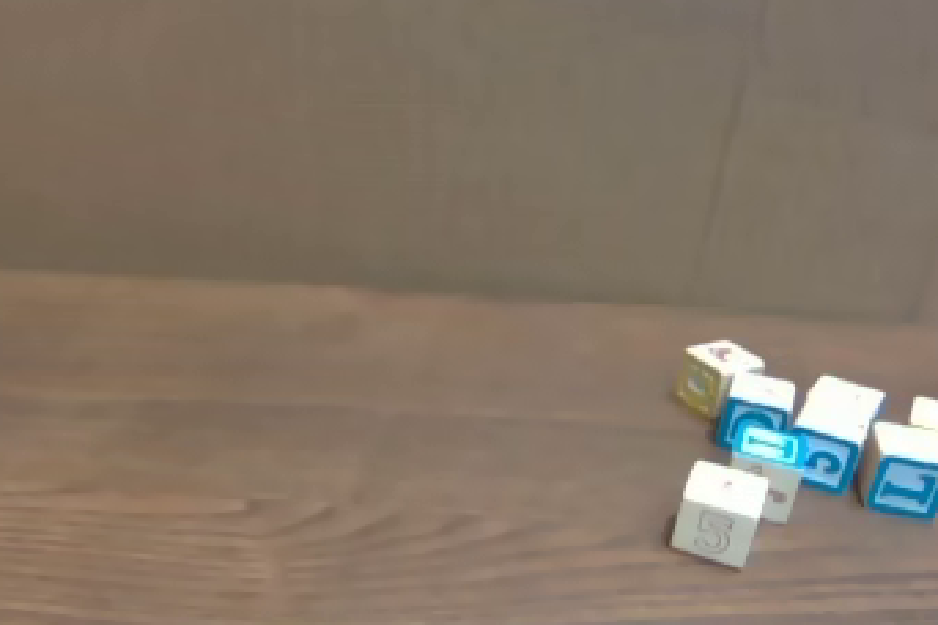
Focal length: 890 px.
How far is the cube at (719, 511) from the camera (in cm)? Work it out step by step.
Physical size ~ 3.8 cm
Endpoints: (704, 558), (733, 469)
Size in pixels = sqrt((733 - 704)**2 + (558 - 469)**2) = 94 px
Distance = focal length * physical size / size in pixels = 890 * 3.8 / 94 = 36.0 cm
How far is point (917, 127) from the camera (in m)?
0.54
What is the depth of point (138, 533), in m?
0.38
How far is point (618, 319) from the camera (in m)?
0.58
